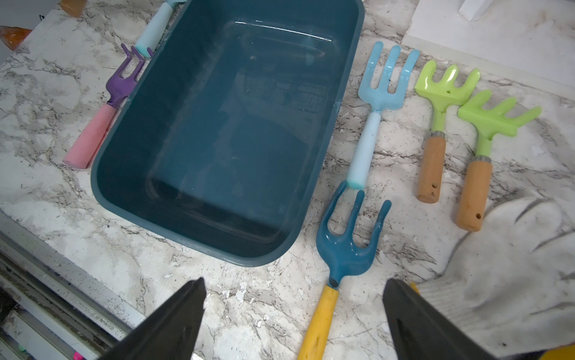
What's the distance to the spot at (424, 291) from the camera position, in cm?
22.1 cm
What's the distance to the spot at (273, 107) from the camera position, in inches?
11.9 in
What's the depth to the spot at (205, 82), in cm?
32.2 cm
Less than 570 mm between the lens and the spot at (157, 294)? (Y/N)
Y
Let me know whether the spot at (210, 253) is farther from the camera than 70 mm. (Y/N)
Y
